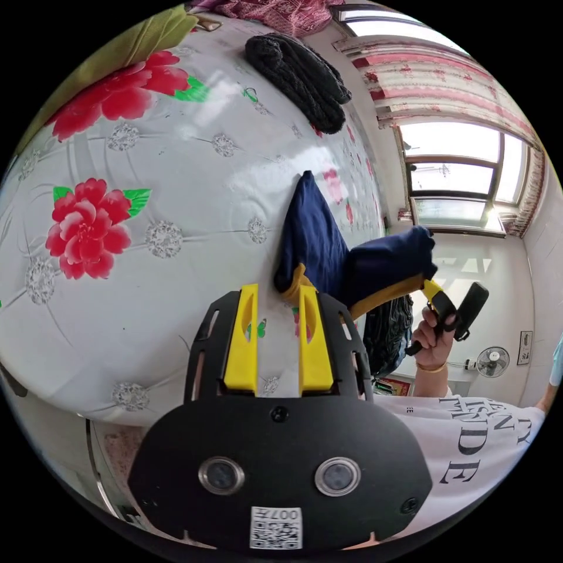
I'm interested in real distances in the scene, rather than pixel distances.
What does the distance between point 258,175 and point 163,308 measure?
8.30 inches

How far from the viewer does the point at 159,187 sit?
10.9 centimetres

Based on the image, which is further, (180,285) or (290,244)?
(290,244)

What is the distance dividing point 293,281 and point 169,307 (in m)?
0.157

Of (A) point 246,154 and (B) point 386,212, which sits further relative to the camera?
(B) point 386,212

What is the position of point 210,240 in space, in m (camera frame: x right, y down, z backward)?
(-0.077, -0.048, -0.160)

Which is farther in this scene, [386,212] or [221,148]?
[386,212]

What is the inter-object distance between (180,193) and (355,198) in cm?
74.9

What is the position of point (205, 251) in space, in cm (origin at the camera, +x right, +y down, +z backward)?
(-8.0, -3.6, -15.6)

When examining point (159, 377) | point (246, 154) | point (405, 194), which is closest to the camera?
point (159, 377)

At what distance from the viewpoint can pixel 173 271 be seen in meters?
0.130

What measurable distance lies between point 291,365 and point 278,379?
38 millimetres

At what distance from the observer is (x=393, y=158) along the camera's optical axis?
127.5cm

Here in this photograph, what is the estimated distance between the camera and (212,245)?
0.162m

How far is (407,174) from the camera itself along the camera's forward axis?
1.553m

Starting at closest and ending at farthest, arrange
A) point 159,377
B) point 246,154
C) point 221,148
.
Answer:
1. point 159,377
2. point 221,148
3. point 246,154

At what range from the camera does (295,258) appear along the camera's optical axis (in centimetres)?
24.4

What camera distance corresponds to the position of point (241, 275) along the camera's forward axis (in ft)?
0.639

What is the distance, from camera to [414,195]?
1.782 meters

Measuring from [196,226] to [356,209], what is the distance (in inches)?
28.61

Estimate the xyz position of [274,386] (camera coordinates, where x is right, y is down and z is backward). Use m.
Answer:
(-0.014, 0.165, -0.244)

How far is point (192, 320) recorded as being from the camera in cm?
14.4

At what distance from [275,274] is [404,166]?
226.8 centimetres
